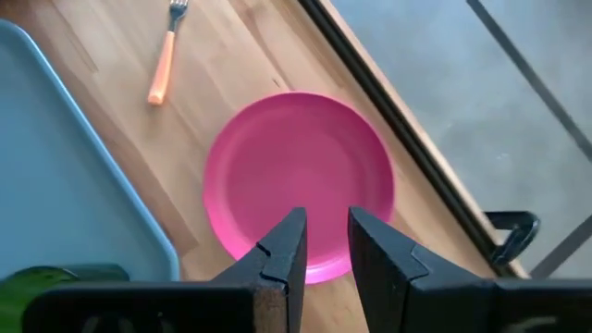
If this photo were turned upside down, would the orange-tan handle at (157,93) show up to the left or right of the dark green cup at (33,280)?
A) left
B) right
A)

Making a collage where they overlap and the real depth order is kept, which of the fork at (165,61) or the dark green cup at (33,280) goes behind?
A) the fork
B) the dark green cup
A)

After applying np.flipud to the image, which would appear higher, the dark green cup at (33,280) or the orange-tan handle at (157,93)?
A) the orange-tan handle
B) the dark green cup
B)

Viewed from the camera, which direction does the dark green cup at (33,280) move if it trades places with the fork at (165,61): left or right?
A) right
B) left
A)

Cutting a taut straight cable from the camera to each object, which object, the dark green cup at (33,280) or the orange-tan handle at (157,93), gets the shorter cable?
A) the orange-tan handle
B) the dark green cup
B)

